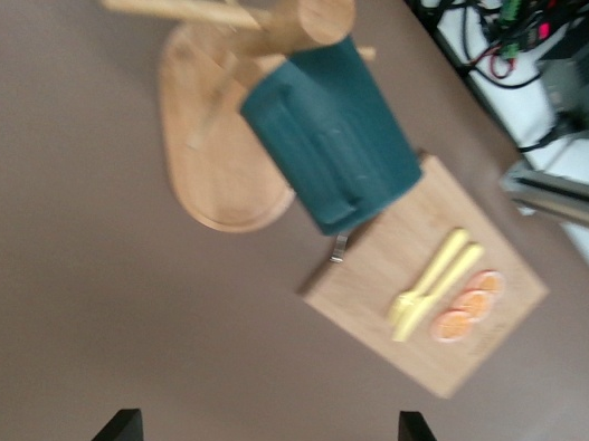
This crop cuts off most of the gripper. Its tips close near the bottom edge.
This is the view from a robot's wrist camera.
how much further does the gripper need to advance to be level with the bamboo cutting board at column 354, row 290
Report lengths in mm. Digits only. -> 405
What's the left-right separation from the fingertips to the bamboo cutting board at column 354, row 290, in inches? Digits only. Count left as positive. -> -3.3
